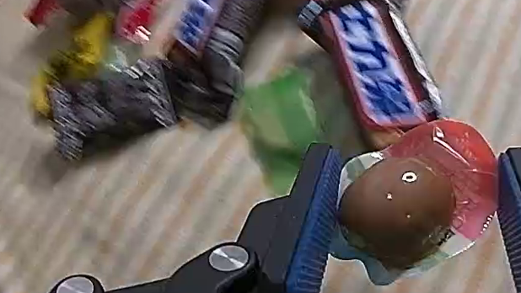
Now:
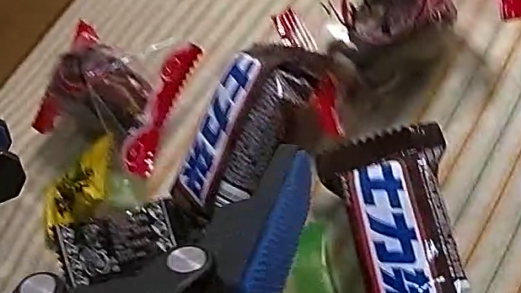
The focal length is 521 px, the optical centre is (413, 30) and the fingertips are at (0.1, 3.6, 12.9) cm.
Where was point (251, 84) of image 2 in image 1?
out of view
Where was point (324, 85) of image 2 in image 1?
out of view
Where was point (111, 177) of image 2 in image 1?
[108, 44]
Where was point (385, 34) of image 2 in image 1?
out of view
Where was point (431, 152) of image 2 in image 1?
out of view
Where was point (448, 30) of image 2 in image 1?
out of view
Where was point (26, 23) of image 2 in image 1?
out of view
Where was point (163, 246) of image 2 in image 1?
[156, 97]
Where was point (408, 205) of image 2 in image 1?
[381, 30]
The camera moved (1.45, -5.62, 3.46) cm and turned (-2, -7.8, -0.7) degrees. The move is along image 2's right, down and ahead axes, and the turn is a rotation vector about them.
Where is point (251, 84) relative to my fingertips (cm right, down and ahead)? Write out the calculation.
Match in image 1: out of view, so can't triangulate
Depth by eye ~ 16.6 cm
Right of the camera ~ -5.4 cm
Down from the camera ~ 1.8 cm
Offset = (right, down, depth) - fingertips = (-5.4, 1.8, 16.6) - (0.1, 3.6, 12.9) = (-5.5, -1.8, 3.7) cm
Is that point where the fingertips would close? no
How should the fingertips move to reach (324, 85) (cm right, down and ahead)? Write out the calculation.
Match in image 1: out of view, so can't triangulate
Depth by eye ~ 17.5 cm
Right of the camera = (x - centre x) * depth / focal length = (324 - 413) * 17.5 / 521 = -3.0 cm
Down from the camera = (y - centre y) * depth / focal length = (85 - 30) * 17.5 / 521 = 1.8 cm
Offset = (right, down, depth) - fingertips = (-3.0, 1.8, 17.5) - (0.1, 3.6, 12.9) = (-3.1, -1.8, 4.6) cm
Is that point where the fingertips would close? no
